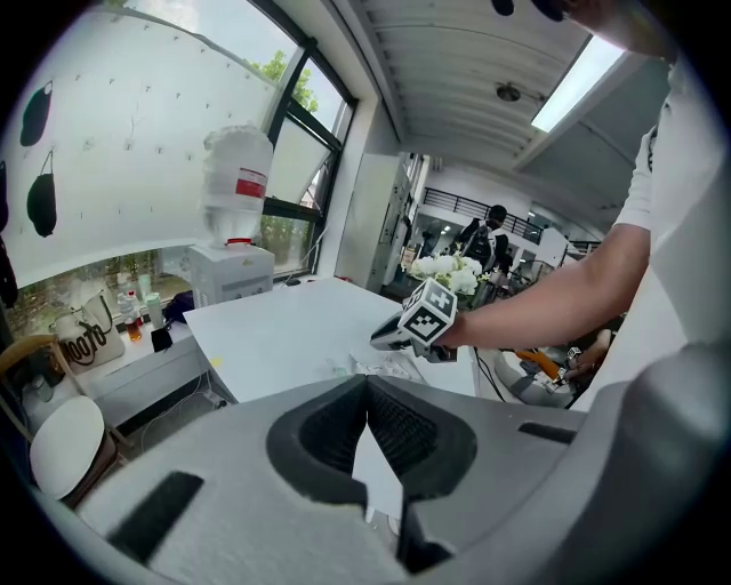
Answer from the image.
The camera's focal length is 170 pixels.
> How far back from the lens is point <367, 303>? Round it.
0.73 m
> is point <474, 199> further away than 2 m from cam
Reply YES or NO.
YES
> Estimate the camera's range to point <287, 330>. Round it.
0.42 m
